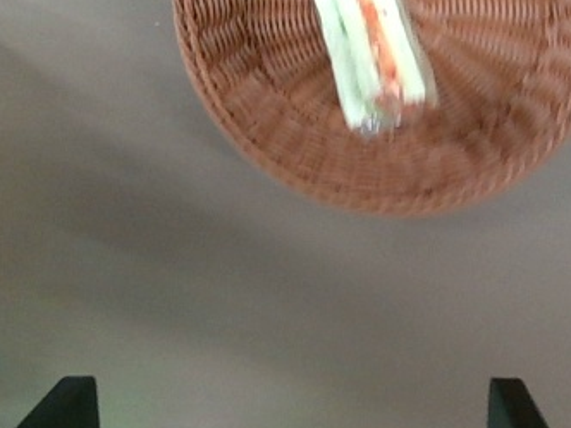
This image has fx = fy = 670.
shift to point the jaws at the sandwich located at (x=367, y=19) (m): 0.025 to the right, 0.104 up
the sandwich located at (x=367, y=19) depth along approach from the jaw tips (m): 0.263
